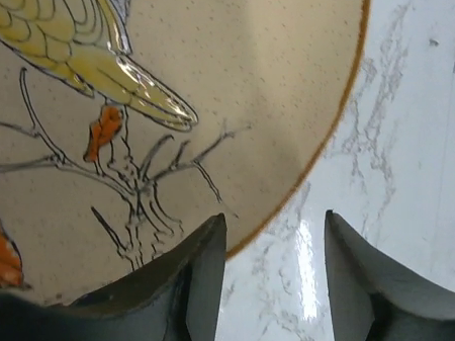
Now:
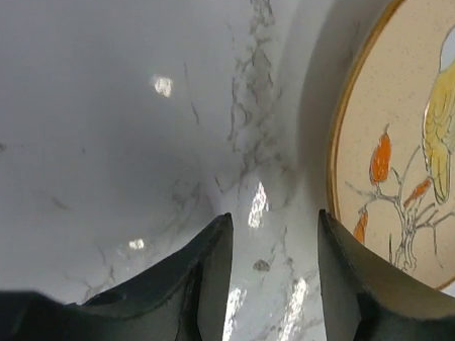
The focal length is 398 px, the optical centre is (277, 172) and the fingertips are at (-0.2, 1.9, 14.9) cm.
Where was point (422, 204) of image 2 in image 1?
[136, 146]
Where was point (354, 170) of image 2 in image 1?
out of view
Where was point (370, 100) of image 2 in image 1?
out of view
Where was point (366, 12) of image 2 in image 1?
out of view
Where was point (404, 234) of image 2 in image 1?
[130, 196]
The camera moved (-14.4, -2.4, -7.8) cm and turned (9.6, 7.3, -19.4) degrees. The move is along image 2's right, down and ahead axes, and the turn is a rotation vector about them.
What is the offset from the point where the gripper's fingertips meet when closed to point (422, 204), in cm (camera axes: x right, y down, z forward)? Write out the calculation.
Match in image 1: (136, 146)
Lens distortion: small
Without the rotation = (136, 146) rotated by (-9.6, -7.3, 19.4) degrees = (84, 156)
Parallax in x = 84 - 422 = -338 px
Pixels from centre = 84 - 277 = -193 px
Depth = (focal length × move right - pixels from centre × move ahead) / parallax = (398 × (-14.4) - (-193) × (-7.8)) / (-338) = (-5731.2 - 1505.4) / (-338) = -7236.6 / (-338) = 21.4 cm
Right of the camera = (x - centre x) × depth / focal length = (422 - 277) × 21.4 / 398 = 7.8 cm
Down from the camera = (y - centre y) × depth / focal length = (204 - 172) × 21.4 / 398 = 1.7 cm
Offset = (right, down, depth) - fingertips = (7.8, 1.7, 21.4) - (-0.2, 1.9, 14.9) = (8.0, -0.2, 6.5) cm
Between the fingers? no
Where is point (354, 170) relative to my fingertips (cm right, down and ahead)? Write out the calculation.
Match in image 1: out of view, so can't triangulate
Depth ≈ 17.1 cm
Right of the camera = (x - centre x) × depth / focal length = (354 - 277) × 17.1 / 398 = 3.3 cm
Down from the camera = (y - centre y) × depth / focal length = (170 - 172) × 17.1 / 398 = -0.1 cm
Offset = (right, down, depth) - fingertips = (3.3, -0.1, 17.1) - (-0.2, 1.9, 14.9) = (3.5, -2.0, 2.2) cm
Between the fingers? no
